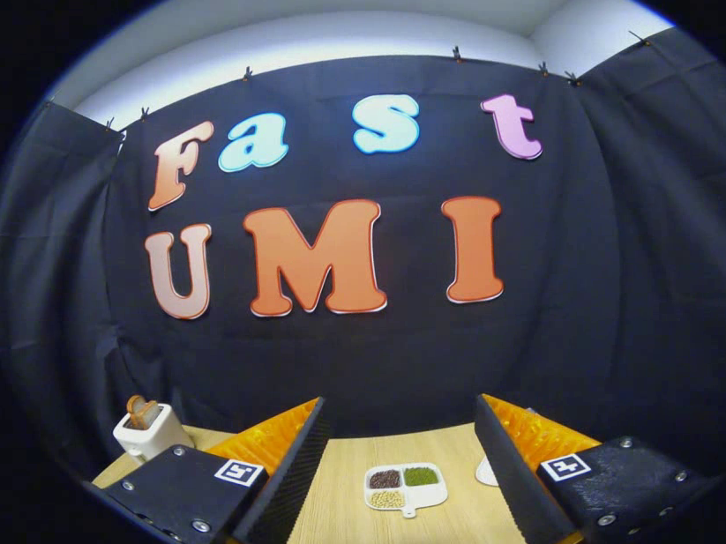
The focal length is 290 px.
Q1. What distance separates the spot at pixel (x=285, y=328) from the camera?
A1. 28.6 inches

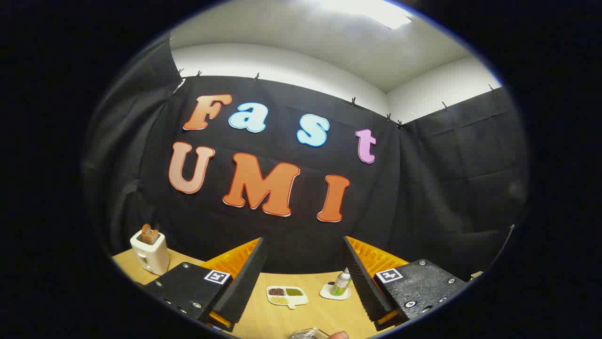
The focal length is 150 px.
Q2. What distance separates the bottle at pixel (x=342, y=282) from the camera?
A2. 17.3 inches

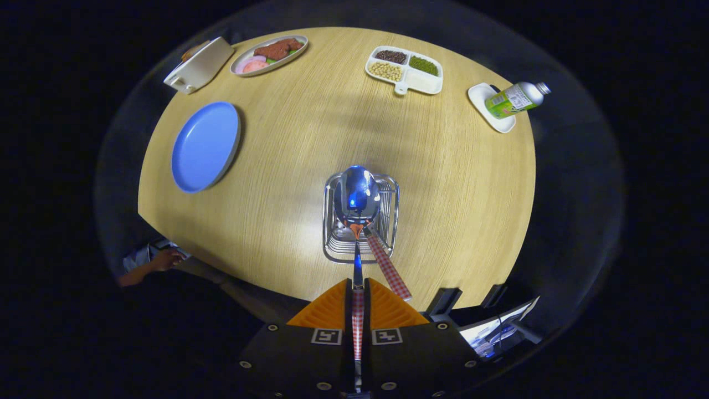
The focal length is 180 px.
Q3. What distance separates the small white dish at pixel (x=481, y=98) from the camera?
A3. 10.3 inches

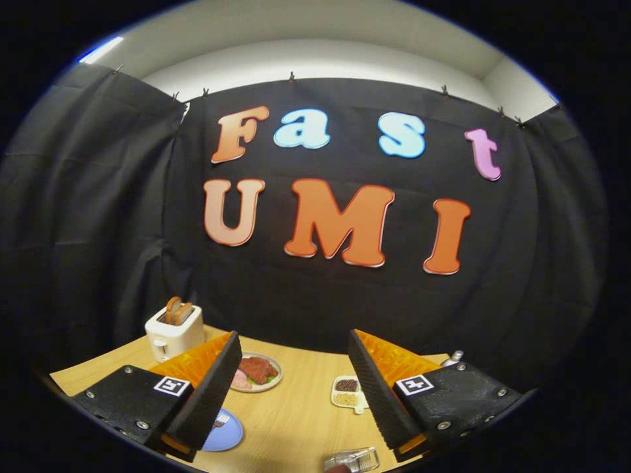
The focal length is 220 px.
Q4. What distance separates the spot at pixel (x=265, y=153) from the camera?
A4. 31.2 inches

